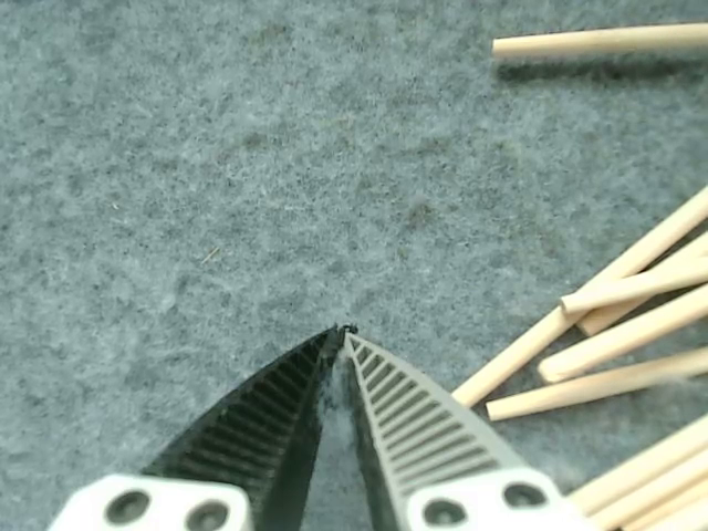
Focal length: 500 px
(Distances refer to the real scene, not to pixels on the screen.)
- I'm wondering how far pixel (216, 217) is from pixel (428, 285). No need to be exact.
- Around 6 centimeters.
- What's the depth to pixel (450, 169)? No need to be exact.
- Its depth is about 13 centimeters.
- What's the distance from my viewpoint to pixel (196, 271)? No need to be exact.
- 14 centimeters from the camera.
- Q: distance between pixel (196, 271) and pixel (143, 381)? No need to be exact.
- About 3 centimeters apart.
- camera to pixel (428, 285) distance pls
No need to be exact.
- It's about 13 centimeters away.
